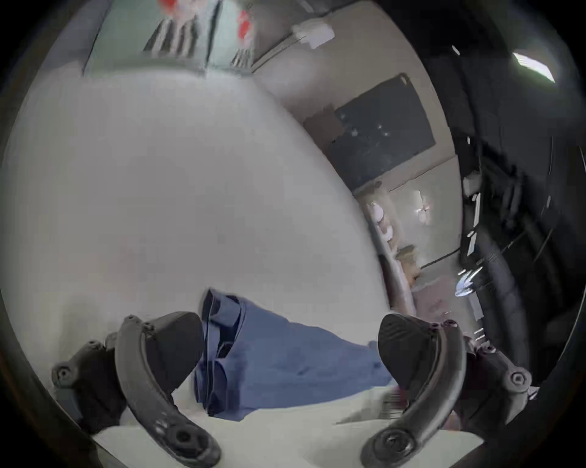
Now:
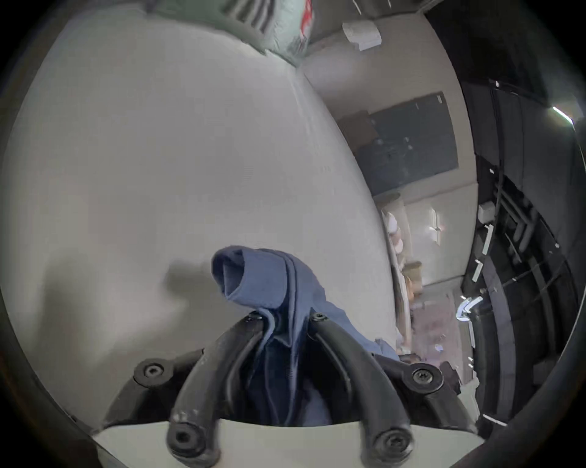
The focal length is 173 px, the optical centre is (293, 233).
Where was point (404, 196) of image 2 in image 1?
[385, 183]
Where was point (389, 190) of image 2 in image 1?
[370, 181]
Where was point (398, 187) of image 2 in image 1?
[379, 175]
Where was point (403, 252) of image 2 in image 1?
[393, 238]
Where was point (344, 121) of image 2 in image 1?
[308, 121]
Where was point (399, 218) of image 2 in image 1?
[384, 206]
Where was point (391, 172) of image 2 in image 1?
[368, 162]
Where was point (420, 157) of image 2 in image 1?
[394, 142]
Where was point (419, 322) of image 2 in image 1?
[423, 302]
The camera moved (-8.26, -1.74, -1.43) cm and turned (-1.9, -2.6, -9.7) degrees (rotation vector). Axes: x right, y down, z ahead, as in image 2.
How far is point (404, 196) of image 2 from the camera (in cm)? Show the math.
In image 1: (385, 183)
Lens distortion: too large to triangulate
Depth by eye: about 290.8 cm
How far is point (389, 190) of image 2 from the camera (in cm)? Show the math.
In image 1: (370, 181)
Lens distortion: too large to triangulate
Depth by eye: about 293.2 cm
